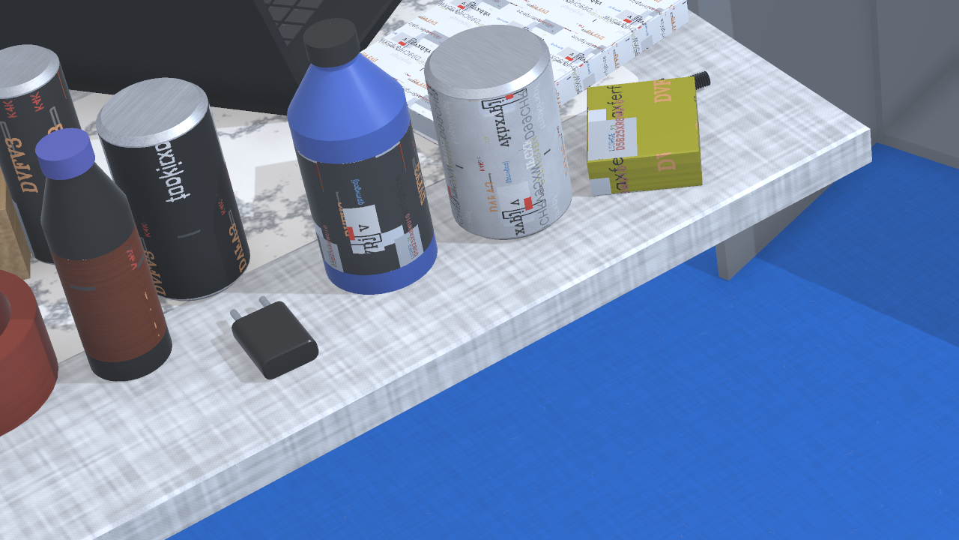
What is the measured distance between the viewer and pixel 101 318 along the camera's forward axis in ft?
4.25

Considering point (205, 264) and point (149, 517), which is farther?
point (205, 264)

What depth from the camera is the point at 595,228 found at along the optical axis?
1.37 metres

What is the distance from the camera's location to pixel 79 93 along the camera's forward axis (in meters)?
1.57

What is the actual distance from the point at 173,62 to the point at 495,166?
0.913ft

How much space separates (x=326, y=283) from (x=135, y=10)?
0.770ft

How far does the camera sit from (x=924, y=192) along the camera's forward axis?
8.873ft

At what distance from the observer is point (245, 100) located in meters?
1.51

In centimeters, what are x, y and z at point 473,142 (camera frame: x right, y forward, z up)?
(-0.3, 132.7, 7.4)

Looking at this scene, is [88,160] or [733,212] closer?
[88,160]

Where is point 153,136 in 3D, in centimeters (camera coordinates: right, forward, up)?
(-18.4, 129.8, 7.5)

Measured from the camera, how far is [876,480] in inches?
92.59

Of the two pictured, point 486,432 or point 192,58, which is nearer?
point 192,58

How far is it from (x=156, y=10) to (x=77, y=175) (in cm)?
23.6

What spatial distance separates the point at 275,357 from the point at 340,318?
0.190 feet

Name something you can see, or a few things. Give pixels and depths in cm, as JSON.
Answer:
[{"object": "bottle", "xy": [359, 166], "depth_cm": 129.6}]

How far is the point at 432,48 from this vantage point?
1.51m

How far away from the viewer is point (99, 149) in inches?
59.67
